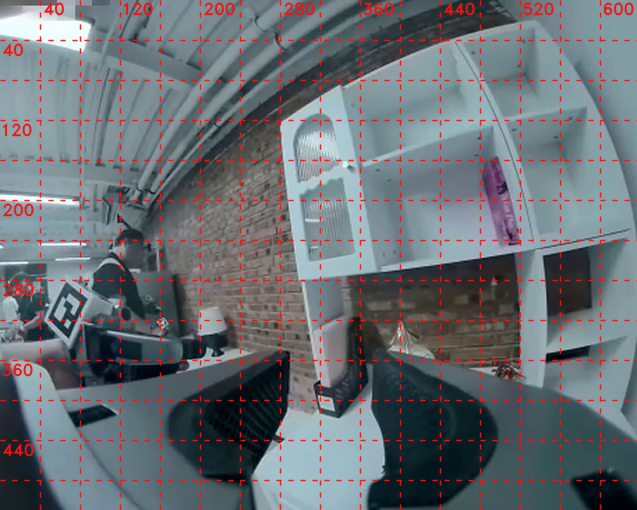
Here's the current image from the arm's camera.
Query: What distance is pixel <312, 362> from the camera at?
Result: Pixel <312, 362> lies at roughly 116.3 centimetres from the camera.
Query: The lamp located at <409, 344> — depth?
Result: The lamp located at <409, 344> appears at a camera distance of 40.7 centimetres.
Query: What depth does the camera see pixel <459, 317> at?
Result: The distance from the camera to pixel <459, 317> is 71.9 centimetres.
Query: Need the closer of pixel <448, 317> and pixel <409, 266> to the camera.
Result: Depth-wise, of pixel <448, 317> and pixel <409, 266>, the nearer is pixel <409, 266>.
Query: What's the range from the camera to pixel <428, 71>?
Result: The range from the camera to pixel <428, 71> is 52.6 centimetres.
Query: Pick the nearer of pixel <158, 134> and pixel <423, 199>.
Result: Measured from the camera, the closer of pixel <158, 134> and pixel <423, 199> is pixel <423, 199>.
